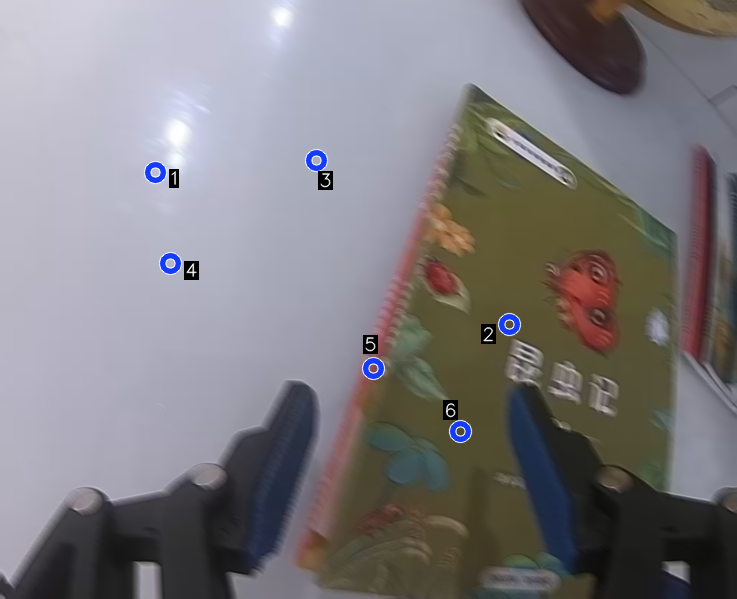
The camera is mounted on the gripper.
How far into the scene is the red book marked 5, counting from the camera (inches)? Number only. 5.8
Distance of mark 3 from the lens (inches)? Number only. 6.6
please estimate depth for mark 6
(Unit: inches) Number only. 5.6
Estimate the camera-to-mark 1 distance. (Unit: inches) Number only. 5.7
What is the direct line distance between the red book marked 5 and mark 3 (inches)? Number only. 3.3
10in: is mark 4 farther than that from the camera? no
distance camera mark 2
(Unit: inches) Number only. 6.3
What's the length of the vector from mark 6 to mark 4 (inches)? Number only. 4.5
